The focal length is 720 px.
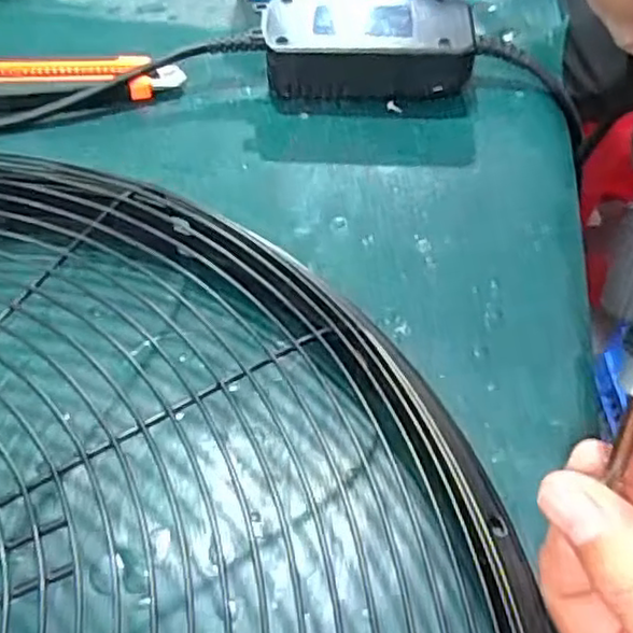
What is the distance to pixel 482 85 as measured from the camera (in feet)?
1.340

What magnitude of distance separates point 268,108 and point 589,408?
0.771 feet

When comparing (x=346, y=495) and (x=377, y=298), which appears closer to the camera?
(x=346, y=495)

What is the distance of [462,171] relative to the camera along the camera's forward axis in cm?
37.3

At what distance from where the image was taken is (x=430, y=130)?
0.395 metres

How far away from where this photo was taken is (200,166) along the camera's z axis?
0.375m

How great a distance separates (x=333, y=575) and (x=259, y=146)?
22.5 centimetres

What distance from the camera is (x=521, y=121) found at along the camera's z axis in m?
0.393

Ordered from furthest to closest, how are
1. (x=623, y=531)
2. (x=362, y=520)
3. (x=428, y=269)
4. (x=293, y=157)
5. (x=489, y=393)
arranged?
(x=293, y=157) > (x=428, y=269) > (x=489, y=393) > (x=362, y=520) > (x=623, y=531)

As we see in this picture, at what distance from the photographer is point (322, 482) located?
0.279 m

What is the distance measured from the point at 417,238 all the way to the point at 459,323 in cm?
5.1

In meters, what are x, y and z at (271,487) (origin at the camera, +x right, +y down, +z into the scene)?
(-0.017, 0.064, 0.278)

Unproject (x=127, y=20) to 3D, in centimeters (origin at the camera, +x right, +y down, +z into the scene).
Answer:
(-12.4, -19.3, 44.9)

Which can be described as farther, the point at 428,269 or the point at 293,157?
the point at 293,157

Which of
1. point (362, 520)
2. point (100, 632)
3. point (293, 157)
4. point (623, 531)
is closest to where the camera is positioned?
point (623, 531)

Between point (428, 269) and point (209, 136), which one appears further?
point (209, 136)

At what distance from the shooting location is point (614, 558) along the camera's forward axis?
0.185m

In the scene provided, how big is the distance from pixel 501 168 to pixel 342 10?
5.01 inches

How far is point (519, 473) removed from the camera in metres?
0.278

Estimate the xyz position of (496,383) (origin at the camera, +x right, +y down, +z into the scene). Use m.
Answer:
(0.074, 0.027, 0.302)

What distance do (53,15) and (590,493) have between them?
17.05 inches

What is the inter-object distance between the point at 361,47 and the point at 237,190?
10.6 centimetres

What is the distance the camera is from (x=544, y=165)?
371mm
